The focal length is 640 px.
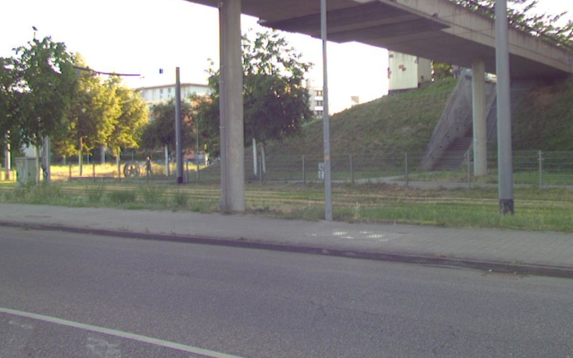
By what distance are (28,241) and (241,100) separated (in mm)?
6894

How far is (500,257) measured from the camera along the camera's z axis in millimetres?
9754

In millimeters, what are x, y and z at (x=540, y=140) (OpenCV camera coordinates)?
(13540, -2081, 35343)

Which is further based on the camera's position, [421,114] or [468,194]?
[421,114]

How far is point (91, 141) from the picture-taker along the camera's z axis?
55.0 meters

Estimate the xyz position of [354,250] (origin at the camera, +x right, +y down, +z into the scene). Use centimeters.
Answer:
(108, 112, 1056)

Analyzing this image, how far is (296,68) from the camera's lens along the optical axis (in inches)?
1395

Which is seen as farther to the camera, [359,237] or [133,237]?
[133,237]

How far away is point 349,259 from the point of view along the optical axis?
1029 centimetres

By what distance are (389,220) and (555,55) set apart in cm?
2693

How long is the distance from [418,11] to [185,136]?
20.9 meters

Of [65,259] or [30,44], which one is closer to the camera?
[65,259]

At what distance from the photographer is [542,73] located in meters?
38.8

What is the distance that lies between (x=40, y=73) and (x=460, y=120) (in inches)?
1108

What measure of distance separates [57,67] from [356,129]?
24671mm

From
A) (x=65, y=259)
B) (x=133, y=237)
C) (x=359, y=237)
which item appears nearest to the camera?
(x=65, y=259)

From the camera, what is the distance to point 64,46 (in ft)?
75.9

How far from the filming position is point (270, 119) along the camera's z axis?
36.3m

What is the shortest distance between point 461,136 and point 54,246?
35.3 m

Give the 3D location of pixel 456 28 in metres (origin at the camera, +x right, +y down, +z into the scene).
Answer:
(6.60, -5.74, 25.38)

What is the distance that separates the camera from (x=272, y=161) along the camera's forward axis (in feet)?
145

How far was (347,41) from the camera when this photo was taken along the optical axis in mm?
25317

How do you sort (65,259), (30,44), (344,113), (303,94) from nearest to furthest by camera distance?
(65,259) → (30,44) → (303,94) → (344,113)
